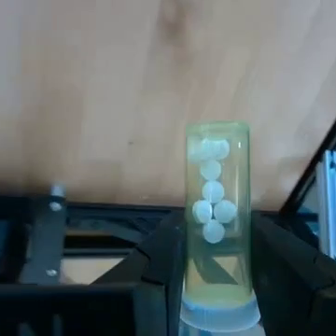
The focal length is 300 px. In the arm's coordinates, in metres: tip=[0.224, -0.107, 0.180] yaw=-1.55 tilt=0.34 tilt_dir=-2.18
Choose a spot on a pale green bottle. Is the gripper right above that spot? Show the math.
Pale green bottle: at (214, 224)
Going straight down, the gripper lands at: (216, 224)
Gap right in the picture ≈ -0.004 m
Gap up in the picture ≈ 0.006 m
Picture right, in the arm's axes = (cos(yaw), sin(yaw)) = (cos(-1.55), sin(-1.55)) = (0.021, -1.000)
Picture up, in the arm's axes = (-sin(yaw), cos(yaw)) = (1.000, 0.021)
Move = gap right × picture right + gap up × picture up = -0.004 × (0.021, -1.000) + 0.006 × (1.000, 0.021) = (0.006, 0.004) m
Goal = tip + move = (0.224, -0.107) + (0.006, 0.004) = (0.230, -0.103) m
Length of the move = √(0.006² + 0.004²) = 0.007 m
Lined up (within 0.02 m)? 0.007 < 0.02, so yes
